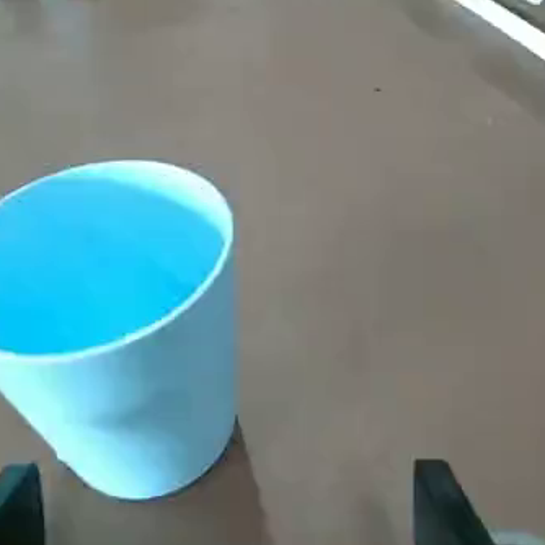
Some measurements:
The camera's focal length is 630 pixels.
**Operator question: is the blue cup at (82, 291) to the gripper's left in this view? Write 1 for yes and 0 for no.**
1

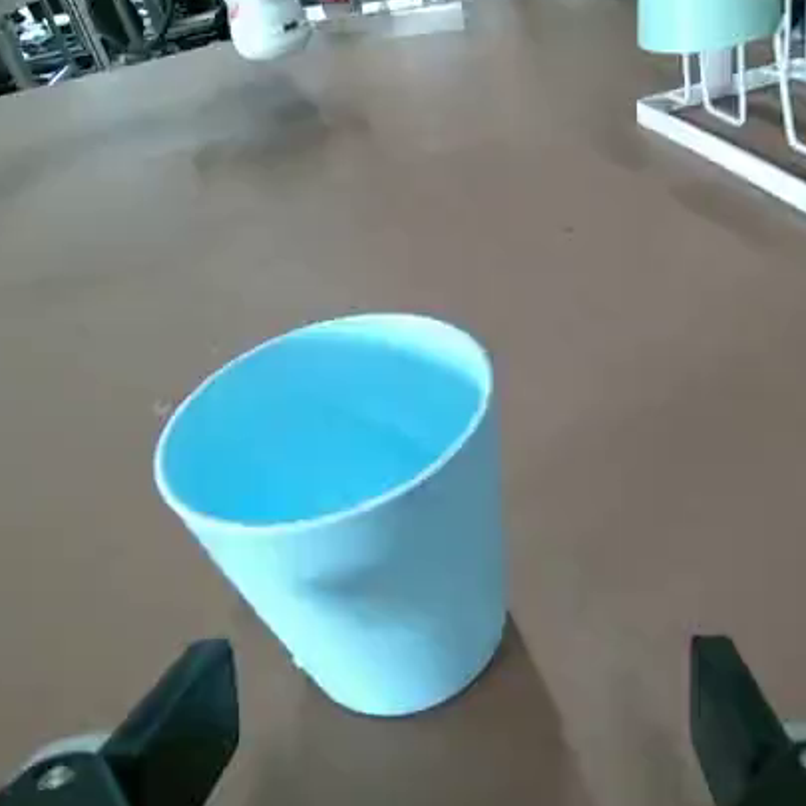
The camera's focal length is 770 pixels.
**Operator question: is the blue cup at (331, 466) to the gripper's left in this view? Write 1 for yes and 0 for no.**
1

